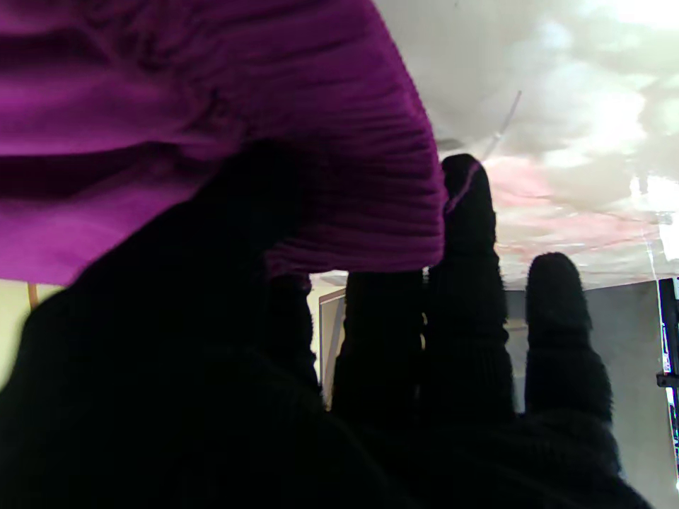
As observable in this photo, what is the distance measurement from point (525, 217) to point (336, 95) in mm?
156

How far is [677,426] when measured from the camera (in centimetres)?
54.2

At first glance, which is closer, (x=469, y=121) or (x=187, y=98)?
(x=187, y=98)

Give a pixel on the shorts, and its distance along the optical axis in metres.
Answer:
(158, 128), 0.094 metres

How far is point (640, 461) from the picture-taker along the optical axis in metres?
0.539

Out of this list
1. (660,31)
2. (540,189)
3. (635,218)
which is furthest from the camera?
(635,218)

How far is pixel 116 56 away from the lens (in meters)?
0.079

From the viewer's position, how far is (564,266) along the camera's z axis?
121 mm

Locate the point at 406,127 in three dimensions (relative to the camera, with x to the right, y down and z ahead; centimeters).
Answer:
(1.5, -2.7, 8.2)

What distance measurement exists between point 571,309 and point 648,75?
0.066 meters

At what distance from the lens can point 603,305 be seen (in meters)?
0.571

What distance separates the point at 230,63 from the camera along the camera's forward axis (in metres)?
0.076

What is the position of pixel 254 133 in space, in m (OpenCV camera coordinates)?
(-0.020, -0.028, 0.091)

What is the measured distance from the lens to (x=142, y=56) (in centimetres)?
7.8

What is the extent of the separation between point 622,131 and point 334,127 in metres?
0.091

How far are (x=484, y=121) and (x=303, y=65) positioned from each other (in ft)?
0.198

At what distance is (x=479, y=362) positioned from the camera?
10.1 cm

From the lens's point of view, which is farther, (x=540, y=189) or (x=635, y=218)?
(x=635, y=218)

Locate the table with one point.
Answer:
(618, 128)
